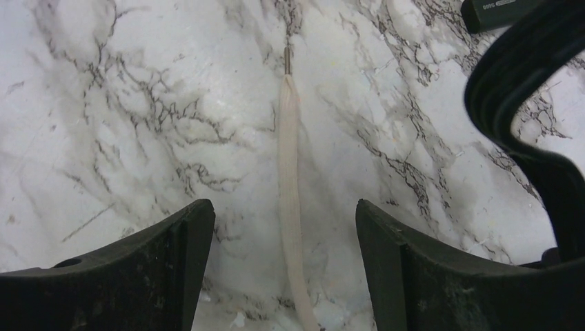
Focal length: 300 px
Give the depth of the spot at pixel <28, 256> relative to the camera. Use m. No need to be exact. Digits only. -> 0.15
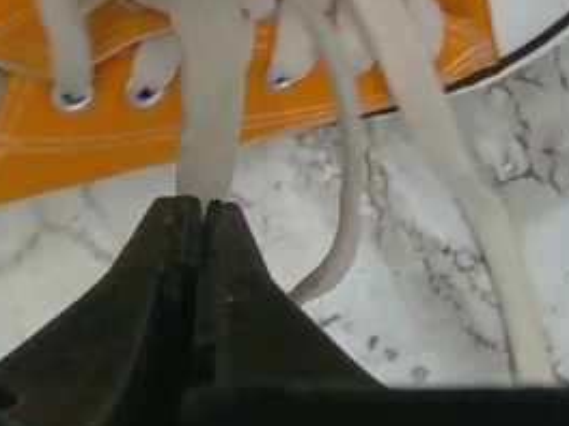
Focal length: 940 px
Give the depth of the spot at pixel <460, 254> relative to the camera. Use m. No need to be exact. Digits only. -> 0.30
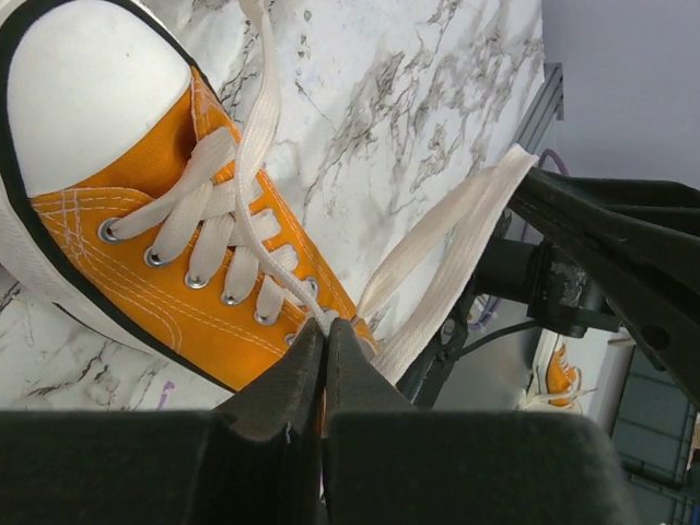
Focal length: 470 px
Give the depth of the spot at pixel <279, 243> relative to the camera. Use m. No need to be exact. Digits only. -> 0.18
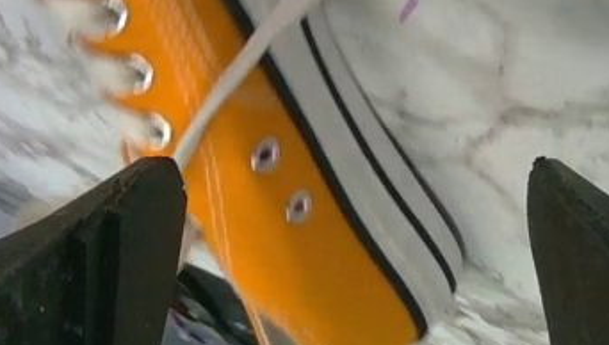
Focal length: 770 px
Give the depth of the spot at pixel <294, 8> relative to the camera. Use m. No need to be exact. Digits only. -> 0.18
